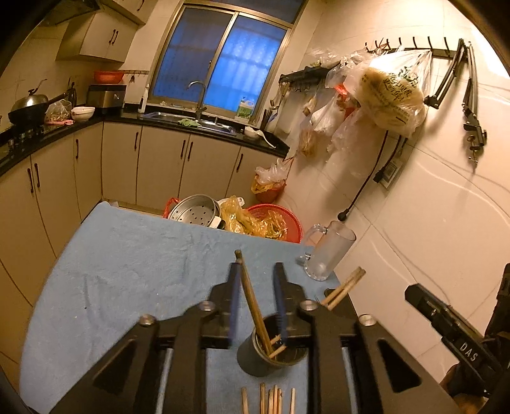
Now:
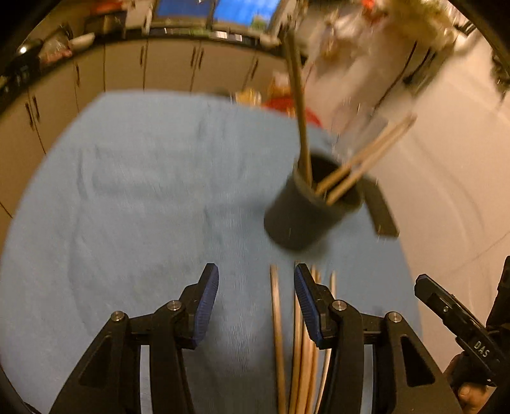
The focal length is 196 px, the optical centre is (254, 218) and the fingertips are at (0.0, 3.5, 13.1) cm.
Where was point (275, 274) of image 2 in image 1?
[245, 394]
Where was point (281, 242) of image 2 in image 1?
[249, 373]
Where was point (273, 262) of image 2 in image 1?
[244, 386]
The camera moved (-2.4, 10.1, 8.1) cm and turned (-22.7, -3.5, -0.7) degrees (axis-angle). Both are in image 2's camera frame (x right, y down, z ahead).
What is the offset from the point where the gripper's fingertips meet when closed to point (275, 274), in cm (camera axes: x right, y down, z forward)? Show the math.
Match in image 1: (245, 394)
Lens distortion: too large to triangulate
Depth by eye ≈ 20.9 cm
Right of the camera = (x - centre x) · depth / focal length = (275 - 254) · 20.9 / 196 = 2.2 cm
Down from the camera = (y - centre y) · depth / focal length = (274 - 218) · 20.9 / 196 = 6.0 cm
From the fingertips = (right, down, depth) - fingertips = (2.2, 6.0, 20.9) - (0.0, 3.5, 13.1) = (2.2, 2.5, 7.8) cm
Would closing now pinch that exact spot? no
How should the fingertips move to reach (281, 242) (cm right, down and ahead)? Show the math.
Match in image 1: (249, 373)
Lens distortion: too large to triangulate
Depth by eye ≈ 22.3 cm
Right of the camera = (x - centre x) · depth / focal length = (281 - 254) · 22.3 / 196 = 3.1 cm
Down from the camera = (y - centre y) · depth / focal length = (242 - 218) · 22.3 / 196 = 2.7 cm
From the fingertips = (right, down, depth) - fingertips = (3.1, 2.7, 22.3) - (0.0, 3.5, 13.1) = (3.1, -0.8, 9.2) cm
Would closing now pinch that exact spot? no
